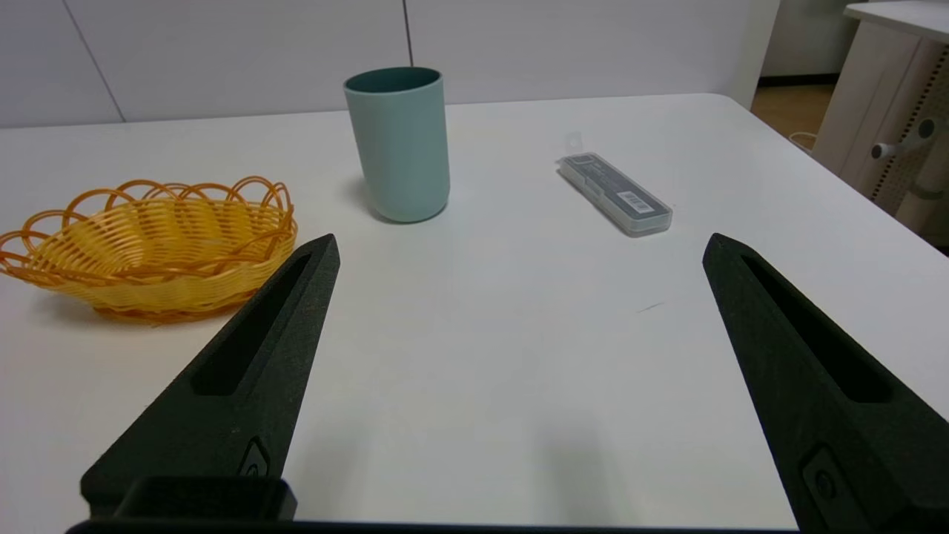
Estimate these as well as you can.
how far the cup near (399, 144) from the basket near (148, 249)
20 centimeters
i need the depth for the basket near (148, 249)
35 centimeters
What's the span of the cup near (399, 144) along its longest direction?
12 centimeters
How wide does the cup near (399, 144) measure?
7 centimeters
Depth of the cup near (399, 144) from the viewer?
34 centimeters
